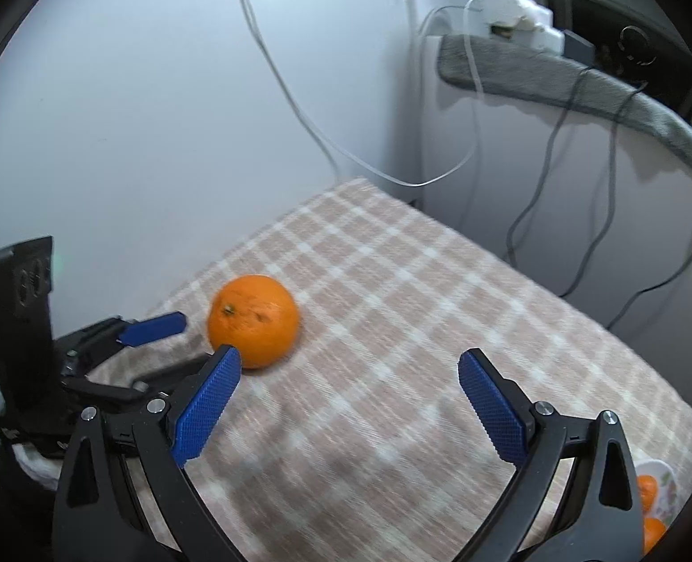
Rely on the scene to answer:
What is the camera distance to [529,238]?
36.3 cm

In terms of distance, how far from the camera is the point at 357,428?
0.164 meters

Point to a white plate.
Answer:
[666,476]

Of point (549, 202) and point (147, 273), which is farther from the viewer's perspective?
point (549, 202)

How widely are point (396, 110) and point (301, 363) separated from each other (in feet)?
1.220

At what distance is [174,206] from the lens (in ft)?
0.746

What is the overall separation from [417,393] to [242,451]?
130 millimetres

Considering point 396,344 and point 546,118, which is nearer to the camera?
point 396,344

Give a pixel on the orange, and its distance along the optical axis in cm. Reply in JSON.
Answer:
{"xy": [254, 321], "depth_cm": 17.3}

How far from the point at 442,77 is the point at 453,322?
0.333 m

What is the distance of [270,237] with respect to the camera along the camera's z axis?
0.294 meters

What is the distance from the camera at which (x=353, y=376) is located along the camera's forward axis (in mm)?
188

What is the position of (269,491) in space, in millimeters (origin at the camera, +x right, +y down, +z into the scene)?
(-50, 139, 137)

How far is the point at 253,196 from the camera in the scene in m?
0.286

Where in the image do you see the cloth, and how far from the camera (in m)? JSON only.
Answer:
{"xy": [390, 325], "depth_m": 0.210}

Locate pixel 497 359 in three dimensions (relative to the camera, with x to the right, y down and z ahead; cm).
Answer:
(11.2, 5.9, 17.6)

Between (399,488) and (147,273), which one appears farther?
(147,273)

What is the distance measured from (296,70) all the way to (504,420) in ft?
1.079

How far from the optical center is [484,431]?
146 mm

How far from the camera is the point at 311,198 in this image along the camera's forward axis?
0.338m
